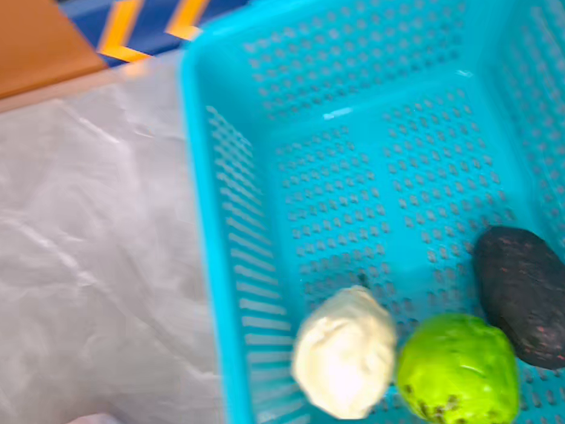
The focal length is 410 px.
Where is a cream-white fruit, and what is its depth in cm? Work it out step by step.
Position in the image: (345, 343)
Endpoints: (307, 396), (389, 314)
Apparent size = sqrt((389 - 307)^2 + (396 - 314)^2) = 116 px
True size: about 7.4 cm
Depth = focal length * true size / apparent size = 410 * 7.4 / 116 = 26.2 cm
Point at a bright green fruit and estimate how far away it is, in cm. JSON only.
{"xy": [458, 388], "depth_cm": 23.2}
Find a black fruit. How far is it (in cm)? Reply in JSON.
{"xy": [535, 300], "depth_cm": 24.9}
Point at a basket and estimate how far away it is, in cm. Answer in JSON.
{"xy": [434, 96], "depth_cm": 35.4}
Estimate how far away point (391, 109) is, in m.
0.361
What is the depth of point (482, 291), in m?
0.276
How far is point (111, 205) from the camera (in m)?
0.412
